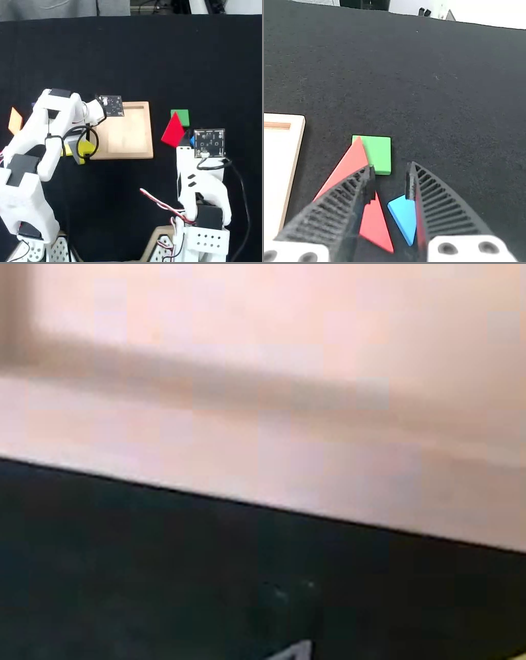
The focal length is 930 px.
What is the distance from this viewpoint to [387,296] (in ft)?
0.325

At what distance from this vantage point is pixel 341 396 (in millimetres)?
104

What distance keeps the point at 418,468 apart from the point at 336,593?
21mm

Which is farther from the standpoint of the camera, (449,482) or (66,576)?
(66,576)

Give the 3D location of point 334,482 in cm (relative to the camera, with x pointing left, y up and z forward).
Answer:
(-0.8, -0.2, 10.5)

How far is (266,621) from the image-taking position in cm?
11.8

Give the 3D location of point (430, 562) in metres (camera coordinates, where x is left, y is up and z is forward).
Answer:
(-0.020, -0.012, 0.110)

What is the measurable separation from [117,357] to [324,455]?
2.6 cm

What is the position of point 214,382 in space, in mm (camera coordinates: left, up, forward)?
(5, 9, 107)

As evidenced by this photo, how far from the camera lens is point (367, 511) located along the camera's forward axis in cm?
10.5

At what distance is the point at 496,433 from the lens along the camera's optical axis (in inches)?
3.97

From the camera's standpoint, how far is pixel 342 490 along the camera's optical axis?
0.346 feet

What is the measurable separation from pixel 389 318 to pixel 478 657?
43 millimetres

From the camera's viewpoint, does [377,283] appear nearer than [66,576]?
Yes

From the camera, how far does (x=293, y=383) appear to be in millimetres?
104

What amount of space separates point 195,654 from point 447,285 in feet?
0.188

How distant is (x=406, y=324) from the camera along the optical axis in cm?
10.0

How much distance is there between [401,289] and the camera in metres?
0.099

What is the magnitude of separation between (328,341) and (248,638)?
0.133 ft

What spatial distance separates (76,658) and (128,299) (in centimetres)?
4.9
